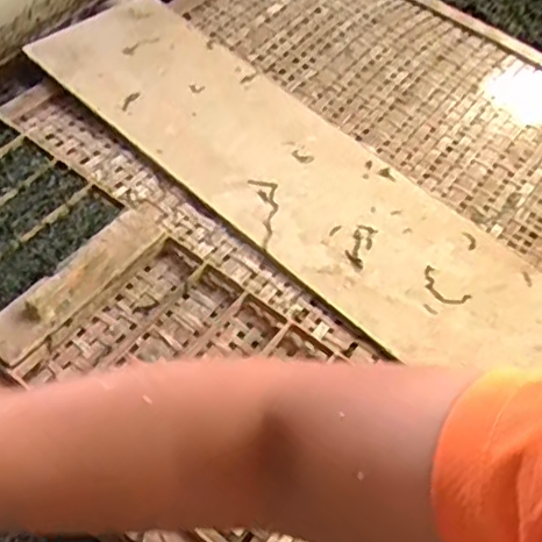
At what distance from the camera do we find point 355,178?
0.883 meters

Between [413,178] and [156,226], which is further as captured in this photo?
[413,178]

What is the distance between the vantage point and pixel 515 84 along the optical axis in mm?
1023

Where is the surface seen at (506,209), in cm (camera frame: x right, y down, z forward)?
(32.4, -8.4, 91.9)

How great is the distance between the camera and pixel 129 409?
11.12 inches

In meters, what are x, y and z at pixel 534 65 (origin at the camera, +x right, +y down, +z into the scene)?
(0.422, -0.329, 1.070)

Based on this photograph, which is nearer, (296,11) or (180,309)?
(180,309)

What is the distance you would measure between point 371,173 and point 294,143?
110 mm

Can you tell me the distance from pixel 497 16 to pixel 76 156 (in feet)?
2.532

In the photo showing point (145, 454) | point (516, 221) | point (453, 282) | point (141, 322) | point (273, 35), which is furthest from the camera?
point (273, 35)

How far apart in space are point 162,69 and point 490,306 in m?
0.548

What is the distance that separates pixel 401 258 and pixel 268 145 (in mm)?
237

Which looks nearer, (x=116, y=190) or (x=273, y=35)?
(x=116, y=190)

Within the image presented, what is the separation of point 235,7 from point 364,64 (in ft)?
0.733

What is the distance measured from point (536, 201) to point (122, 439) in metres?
0.806

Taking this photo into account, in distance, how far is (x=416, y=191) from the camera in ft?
2.919

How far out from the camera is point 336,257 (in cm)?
80.6

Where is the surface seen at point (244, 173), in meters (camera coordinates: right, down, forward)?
(-0.033, -0.124, 0.856)

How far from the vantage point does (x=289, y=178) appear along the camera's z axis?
2.805 ft

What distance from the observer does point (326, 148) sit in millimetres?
888

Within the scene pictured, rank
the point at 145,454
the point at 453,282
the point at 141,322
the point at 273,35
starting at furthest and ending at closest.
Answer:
the point at 273,35
the point at 453,282
the point at 141,322
the point at 145,454

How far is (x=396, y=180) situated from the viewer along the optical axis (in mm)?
892

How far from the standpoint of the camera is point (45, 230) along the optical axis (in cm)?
76.2
